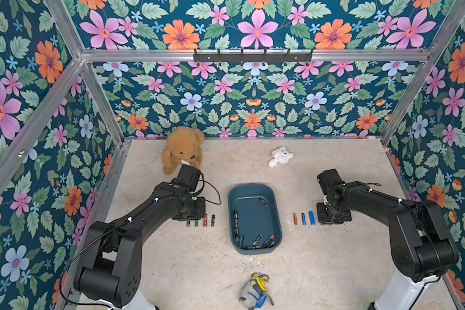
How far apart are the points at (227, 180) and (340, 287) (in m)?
0.535
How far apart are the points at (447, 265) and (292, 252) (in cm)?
46.3
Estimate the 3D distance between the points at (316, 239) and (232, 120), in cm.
59.0
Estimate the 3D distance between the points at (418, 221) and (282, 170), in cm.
60.1
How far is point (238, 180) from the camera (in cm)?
110.2
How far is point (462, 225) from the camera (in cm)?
85.5
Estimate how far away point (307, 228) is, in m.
0.963
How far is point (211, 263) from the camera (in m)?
0.891
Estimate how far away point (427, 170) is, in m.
1.005
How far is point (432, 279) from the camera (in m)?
0.533
